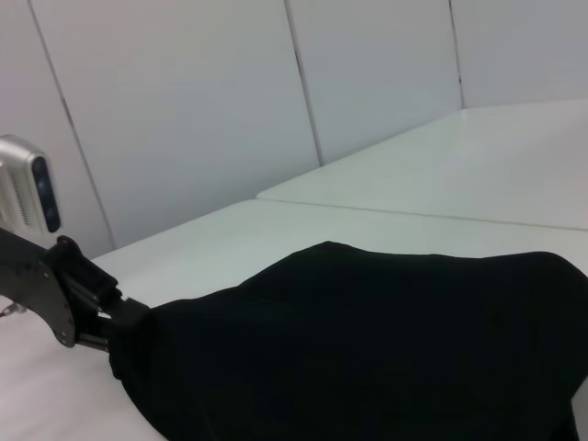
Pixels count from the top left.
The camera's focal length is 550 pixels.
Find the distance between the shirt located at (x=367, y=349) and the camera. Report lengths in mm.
381 mm
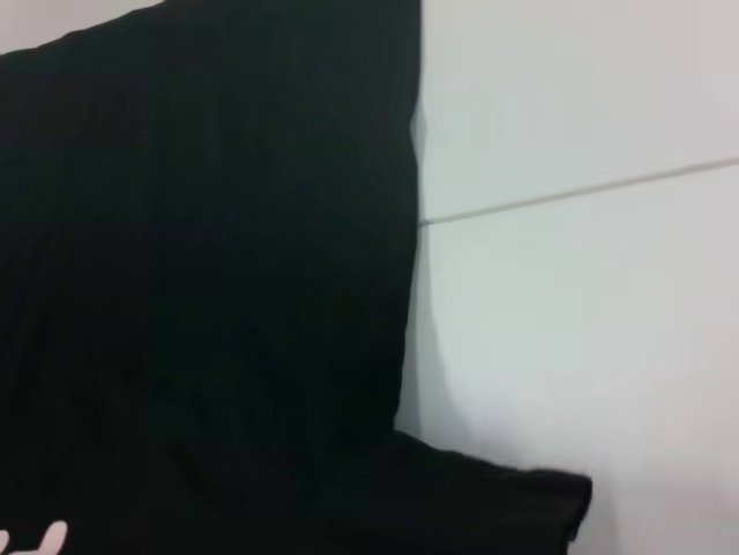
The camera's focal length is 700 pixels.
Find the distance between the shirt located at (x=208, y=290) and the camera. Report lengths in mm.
413 mm
